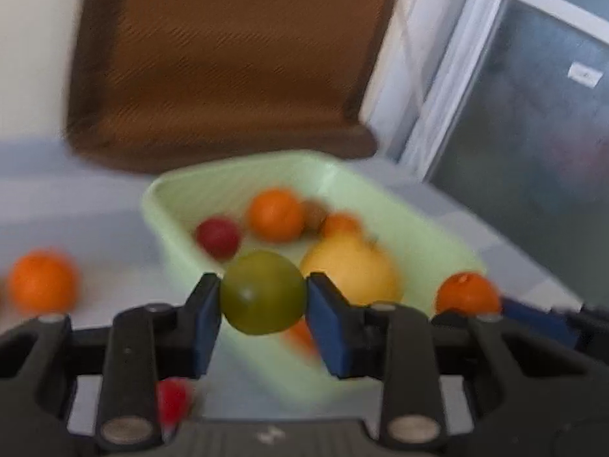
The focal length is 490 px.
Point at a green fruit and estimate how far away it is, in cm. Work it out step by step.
Position in the image: (263, 287)
Opposite edges: (263, 250), (263, 334)
Span in the image = 334 - 250 = 84 px
Actual span ≈ 2.6 cm
Distance = focal length × actual span / span in the image = 490 × 2.6 / 84 = 15.2 cm
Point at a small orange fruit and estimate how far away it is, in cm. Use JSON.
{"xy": [43, 278], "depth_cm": 22.5}
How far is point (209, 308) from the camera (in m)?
0.125
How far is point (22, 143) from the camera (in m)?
0.395
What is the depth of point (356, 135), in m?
0.610
